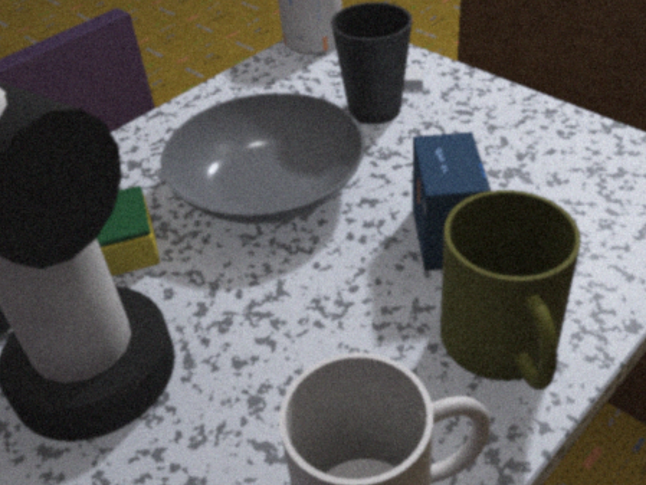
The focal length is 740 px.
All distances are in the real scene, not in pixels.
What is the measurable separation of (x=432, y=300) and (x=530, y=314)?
112 millimetres

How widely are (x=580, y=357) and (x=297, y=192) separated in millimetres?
275

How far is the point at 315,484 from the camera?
0.344 m

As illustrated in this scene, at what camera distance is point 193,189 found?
64.1 centimetres

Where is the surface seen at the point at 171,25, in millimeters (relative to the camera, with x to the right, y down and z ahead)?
(-537, -773, 2639)

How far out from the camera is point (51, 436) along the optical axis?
0.480 metres

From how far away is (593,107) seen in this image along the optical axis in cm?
104.6

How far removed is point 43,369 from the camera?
47.2 cm

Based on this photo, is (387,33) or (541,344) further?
(387,33)

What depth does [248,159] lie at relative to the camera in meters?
0.687

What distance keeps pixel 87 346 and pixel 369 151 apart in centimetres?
33.0

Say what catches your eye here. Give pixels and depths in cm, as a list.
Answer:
- mug [501, 304]: 44.2 cm
- bowl [264, 157]: 68.7 cm

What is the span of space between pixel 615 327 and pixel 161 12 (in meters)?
2.511

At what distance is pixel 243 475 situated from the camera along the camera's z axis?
457 mm

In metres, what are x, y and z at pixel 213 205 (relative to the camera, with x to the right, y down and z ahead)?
(-0.093, -0.032, 0.634)

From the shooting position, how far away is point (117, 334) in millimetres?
478
